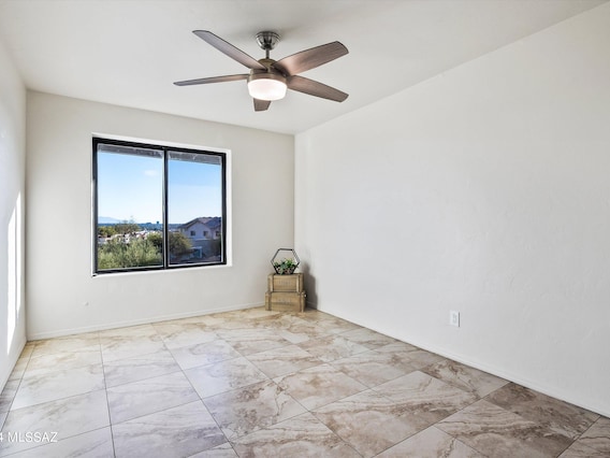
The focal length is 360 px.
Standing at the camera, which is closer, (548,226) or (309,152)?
(548,226)

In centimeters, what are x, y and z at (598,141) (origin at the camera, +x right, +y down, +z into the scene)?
(175, -52, 211)

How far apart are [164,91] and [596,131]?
3.40 m

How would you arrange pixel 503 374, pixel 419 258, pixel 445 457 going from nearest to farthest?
pixel 445 457
pixel 503 374
pixel 419 258

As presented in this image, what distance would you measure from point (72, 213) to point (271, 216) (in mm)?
2265

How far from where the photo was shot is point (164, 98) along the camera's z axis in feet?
11.7

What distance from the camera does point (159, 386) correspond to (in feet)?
8.19

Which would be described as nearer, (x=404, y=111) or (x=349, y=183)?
(x=404, y=111)

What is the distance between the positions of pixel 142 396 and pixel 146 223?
2.33 meters

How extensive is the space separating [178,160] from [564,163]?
388 centimetres

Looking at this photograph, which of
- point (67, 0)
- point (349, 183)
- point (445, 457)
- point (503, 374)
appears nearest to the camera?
point (445, 457)

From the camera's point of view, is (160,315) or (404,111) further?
(160,315)

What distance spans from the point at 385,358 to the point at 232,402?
133cm

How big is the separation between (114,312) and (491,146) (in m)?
3.94

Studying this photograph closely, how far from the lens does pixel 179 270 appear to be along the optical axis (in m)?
4.24

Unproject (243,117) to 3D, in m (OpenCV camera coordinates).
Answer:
(-0.73, -1.32, 4.24)

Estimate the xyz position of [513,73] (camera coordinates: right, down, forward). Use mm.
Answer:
(1475, -1095, 2507)

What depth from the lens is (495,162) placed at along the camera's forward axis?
8.64 feet

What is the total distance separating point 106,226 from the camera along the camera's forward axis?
13.0ft

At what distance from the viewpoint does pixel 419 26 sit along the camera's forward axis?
230 centimetres

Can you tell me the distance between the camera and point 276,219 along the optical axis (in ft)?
16.1

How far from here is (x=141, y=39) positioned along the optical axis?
96.4 inches

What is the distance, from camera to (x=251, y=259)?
4.74 m
